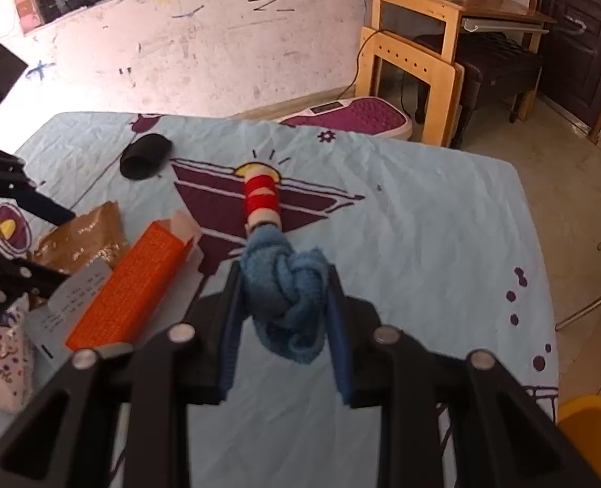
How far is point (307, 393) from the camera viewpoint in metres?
0.152

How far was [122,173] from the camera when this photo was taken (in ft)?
0.828

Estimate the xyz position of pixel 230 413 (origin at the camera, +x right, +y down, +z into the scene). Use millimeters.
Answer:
(-33, 87, 145)

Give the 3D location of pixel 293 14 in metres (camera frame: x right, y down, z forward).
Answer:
(-0.018, -1.067, 1.241)

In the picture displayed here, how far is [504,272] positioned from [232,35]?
4.758 ft

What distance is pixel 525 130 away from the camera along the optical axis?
5.231 feet

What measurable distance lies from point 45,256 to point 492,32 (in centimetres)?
229.6

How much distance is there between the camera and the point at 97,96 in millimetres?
1095

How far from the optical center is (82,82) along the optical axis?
1.009m

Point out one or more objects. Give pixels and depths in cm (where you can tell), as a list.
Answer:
- yellow stool (592, 438)
- wrapper (83, 239): 19.5 cm
- purple scale (356, 119): 139.9 cm
- knotted blue cloth (288, 302): 10.6 cm

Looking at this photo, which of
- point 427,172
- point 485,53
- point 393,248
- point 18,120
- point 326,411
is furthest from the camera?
point 485,53

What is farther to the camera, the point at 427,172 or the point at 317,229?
the point at 427,172

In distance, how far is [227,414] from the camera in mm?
144

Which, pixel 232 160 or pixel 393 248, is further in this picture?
pixel 232 160

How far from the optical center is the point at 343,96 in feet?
5.589

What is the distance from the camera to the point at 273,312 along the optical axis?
0.348 ft

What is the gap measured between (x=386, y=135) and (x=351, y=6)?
2.417ft

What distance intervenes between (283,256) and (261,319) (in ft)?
0.078
